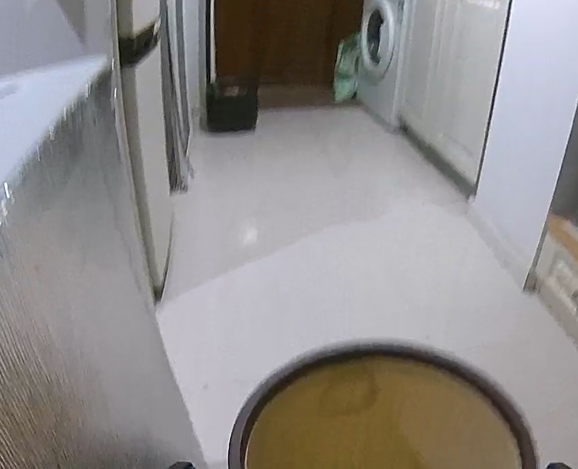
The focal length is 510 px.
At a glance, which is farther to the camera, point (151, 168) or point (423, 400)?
point (151, 168)

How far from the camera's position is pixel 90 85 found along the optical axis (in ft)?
1.35

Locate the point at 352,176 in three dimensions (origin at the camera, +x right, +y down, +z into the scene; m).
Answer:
(0.252, -0.241, 2.076)

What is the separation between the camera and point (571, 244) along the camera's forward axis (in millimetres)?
1185

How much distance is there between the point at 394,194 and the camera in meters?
1.94

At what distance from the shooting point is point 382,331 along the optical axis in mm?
1256

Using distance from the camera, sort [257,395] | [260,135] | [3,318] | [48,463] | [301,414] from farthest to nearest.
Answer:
[260,135]
[301,414]
[257,395]
[48,463]
[3,318]

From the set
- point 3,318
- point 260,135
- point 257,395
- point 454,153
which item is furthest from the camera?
point 260,135

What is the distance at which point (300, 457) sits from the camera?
486 millimetres

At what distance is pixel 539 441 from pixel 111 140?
989 millimetres

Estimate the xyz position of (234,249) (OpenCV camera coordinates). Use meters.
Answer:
(-0.170, 0.044, 1.600)

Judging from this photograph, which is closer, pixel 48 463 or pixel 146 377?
pixel 48 463

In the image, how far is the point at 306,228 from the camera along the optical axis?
5.626 ft

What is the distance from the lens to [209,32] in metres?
2.77

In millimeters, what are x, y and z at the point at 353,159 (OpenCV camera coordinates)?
(276, -337, 2240)

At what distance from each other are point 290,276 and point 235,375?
0.41 m

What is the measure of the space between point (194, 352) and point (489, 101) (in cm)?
123.5

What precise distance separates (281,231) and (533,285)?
0.81 m

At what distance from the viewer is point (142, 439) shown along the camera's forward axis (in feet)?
1.35

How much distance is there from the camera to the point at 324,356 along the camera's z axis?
464mm

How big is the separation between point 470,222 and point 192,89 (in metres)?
1.68

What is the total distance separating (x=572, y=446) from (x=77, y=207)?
1054 mm

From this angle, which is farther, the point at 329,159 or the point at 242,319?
the point at 329,159
